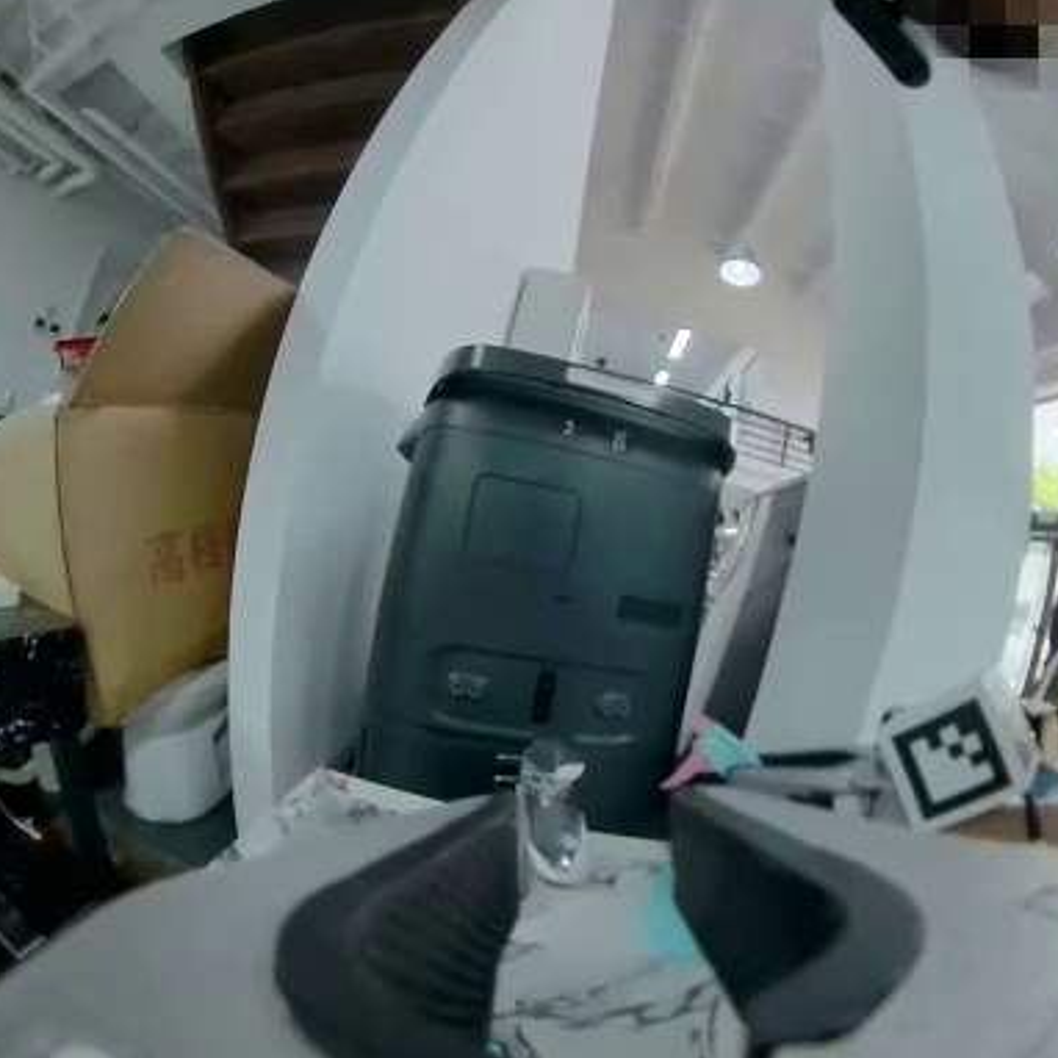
- true width of the dark grey machine: 508mm
